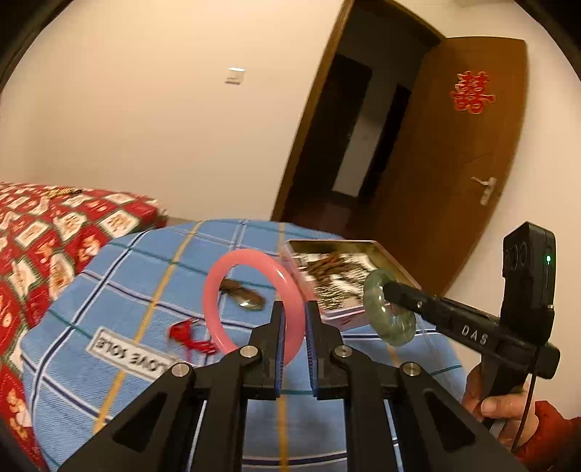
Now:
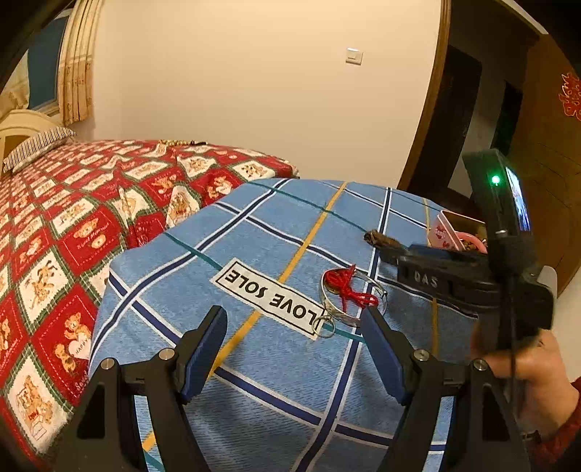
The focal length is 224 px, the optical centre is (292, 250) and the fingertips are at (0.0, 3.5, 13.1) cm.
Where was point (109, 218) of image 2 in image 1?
[9, 295]
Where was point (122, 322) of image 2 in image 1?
[40, 394]
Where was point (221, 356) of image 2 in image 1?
[104, 410]
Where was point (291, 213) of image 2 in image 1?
[143, 271]
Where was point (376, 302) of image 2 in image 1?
[214, 348]
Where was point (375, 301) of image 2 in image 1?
[213, 348]
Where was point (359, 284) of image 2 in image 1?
[200, 332]
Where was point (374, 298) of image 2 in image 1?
[213, 345]
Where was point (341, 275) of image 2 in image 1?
[183, 328]
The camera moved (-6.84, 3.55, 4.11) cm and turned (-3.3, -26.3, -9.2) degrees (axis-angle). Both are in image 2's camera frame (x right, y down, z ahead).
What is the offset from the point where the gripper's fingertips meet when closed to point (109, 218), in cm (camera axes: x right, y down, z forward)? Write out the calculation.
Match in image 1: (9, 295)
Lens distortion: too large to triangulate
Depth ≈ 21.4 cm
Right of the camera ≈ -23.7 cm
Down from the camera ≈ -4.1 cm
From the fingertips = (right, down, depth) − fingertips = (-23.7, -4.1, 21.4) − (0.0, 3.5, 13.1) = (-23.7, -7.6, 8.3) cm
Would the fingertips close on that exact spot? no
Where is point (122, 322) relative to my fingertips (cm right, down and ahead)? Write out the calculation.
Match in image 1: (40, 394)
Lens distortion: too large to triangulate
Depth ≈ 11.9 cm
Right of the camera ≈ -12.1 cm
Down from the camera ≈ 5.1 cm
From the fingertips = (right, down, depth) − fingertips = (-12.1, 5.1, 11.9) − (0.0, 3.5, 13.1) = (-12.1, 1.6, -1.2) cm
Would the fingertips close on that exact spot? no
